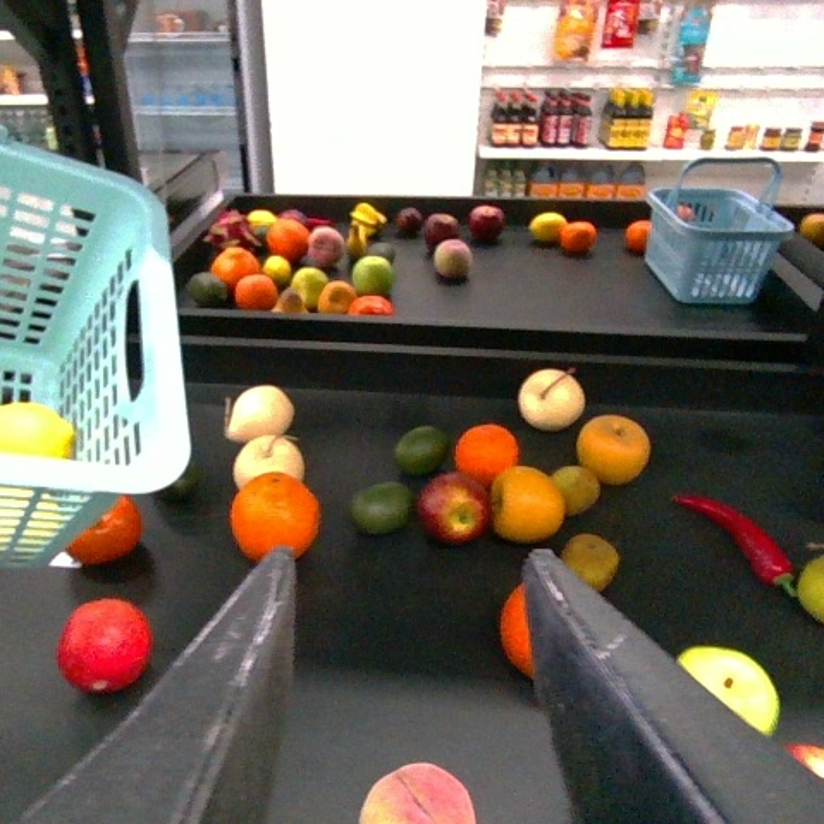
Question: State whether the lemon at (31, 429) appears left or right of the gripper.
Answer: left

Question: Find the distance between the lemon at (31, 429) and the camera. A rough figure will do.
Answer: 45 cm

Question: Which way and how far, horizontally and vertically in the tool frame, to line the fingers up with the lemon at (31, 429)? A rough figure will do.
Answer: 22 cm to the left and 16 cm down

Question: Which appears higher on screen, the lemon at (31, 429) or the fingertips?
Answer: the lemon at (31, 429)

